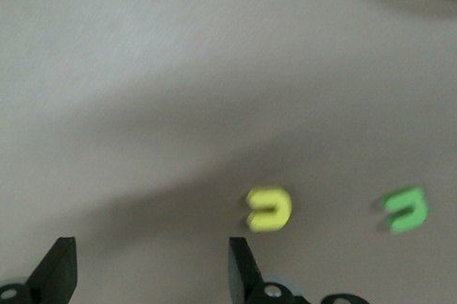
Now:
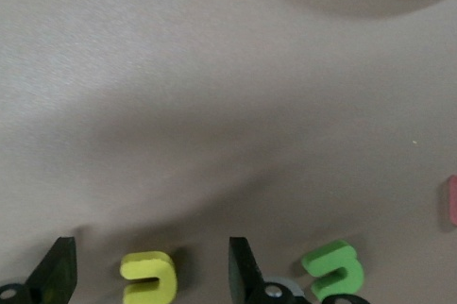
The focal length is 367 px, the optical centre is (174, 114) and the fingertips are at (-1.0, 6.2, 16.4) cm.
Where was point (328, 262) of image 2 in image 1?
[401, 201]
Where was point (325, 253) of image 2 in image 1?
[399, 193]
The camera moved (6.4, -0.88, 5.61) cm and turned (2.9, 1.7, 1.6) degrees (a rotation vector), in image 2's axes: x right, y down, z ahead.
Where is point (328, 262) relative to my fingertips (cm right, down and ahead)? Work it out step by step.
Same point in image 1: (401, 201)
Lens distortion: small
Corrected for the turn = (401, 201) rotated by (-2.9, -1.7, -1.6) degrees = (392, 213)
Parallax in x = 392 − 328 = 64 px
Pixels from centre = 392 − 174 = 218 px
Depth = (focal length × move right − pixels from centre × move ahead) / parallax = (367 × 6.4 − 218 × 5.61) / 64 = (2348.8 − 1222.98) / 64 = 1125.82 / 64 = 17.6 cm
Right of the camera = (x − centre x) × depth / focal length = (328 − 174) × 17.6 / 367 = 7.4 cm
Down from the camera = (y − centre y) × depth / focal length = (262 − 114) × 17.6 / 367 = 7.1 cm
Offset = (right, down, depth) − fingertips = (7.4, 7.1, 17.6) − (-1.0, 6.2, 16.4) = (8.4, 0.9, 1.2) cm
Between the fingers? no
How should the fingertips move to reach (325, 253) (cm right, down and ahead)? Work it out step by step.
Same point in image 1: (399, 193)
Lens distortion: small
Corrected for the turn = (399, 193) rotated by (-2.9, -1.7, -1.6) degrees = (389, 205)
Parallax in x = 389 − 325 = 64 px
Pixels from centre = 389 − 174 = 215 px
Depth = (focal length × move right − pixels from centre × move ahead) / parallax = (367 × 6.4 − 215 × 5.61) / 64 = (2348.8 − 1206.15) / 64 = 1142.65 / 64 = 17.9 cm
Right of the camera = (x − centre x) × depth / focal length = (325 − 174) × 17.9 / 367 = 7.4 cm
Down from the camera = (y − centre y) × depth / focal length = (253 − 114) × 17.9 / 367 = 6.8 cm
Offset = (right, down, depth) − fingertips = (7.4, 6.8, 17.9) − (-1.0, 6.2, 16.4) = (8.4, 0.6, 1.5) cm
Between the fingers? no
